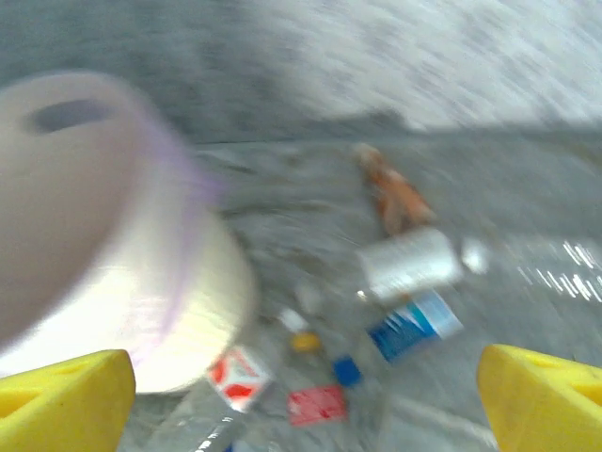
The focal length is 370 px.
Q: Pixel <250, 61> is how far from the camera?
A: 20.2 inches.
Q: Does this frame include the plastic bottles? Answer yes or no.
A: yes
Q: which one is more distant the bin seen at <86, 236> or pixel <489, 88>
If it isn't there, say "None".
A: Pixel <489, 88> is further away.
